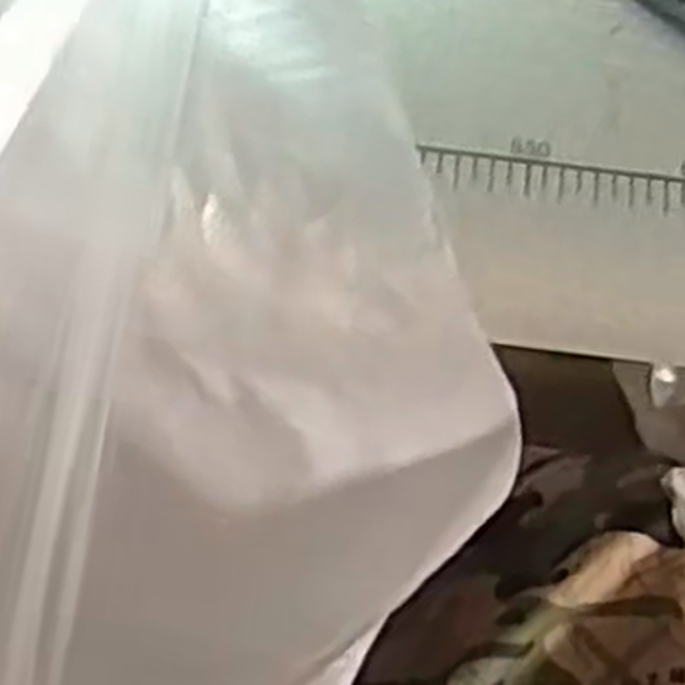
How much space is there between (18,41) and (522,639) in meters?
0.284

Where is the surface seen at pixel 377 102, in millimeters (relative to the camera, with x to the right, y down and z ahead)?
(10, -69, 383)

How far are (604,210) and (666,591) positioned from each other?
0.210 metres

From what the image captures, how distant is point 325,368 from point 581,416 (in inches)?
12.94

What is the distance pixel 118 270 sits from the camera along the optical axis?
0.331m

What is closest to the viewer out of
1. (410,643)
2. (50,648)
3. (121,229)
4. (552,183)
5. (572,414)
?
(50,648)

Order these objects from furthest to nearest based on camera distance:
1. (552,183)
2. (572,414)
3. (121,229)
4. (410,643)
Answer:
(572,414) > (410,643) > (552,183) > (121,229)

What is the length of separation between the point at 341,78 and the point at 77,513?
0.496 ft

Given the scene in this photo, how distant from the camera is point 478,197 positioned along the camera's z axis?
0.371 metres

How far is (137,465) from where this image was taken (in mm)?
423

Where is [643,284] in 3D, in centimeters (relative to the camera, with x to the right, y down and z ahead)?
(8.5, -1.6, 37.2)

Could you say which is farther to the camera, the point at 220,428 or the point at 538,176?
the point at 220,428

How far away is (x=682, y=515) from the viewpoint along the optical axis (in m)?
0.535

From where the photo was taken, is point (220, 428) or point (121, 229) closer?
point (121, 229)

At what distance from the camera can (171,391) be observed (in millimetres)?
408

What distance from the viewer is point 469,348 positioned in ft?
1.283

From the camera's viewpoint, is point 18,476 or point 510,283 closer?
point 18,476

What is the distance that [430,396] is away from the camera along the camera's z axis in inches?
16.06

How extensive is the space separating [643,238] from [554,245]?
0.025 meters

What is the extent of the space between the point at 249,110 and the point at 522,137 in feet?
0.256

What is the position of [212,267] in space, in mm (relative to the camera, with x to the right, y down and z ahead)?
(-36, -21, 376)

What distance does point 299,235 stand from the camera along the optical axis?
0.371 meters

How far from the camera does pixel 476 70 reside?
388 millimetres
